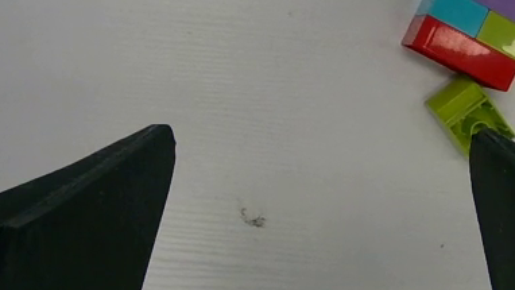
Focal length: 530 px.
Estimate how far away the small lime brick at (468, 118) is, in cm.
32.8
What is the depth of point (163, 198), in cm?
14.2
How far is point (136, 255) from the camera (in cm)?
12.3
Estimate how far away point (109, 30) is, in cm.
30.9
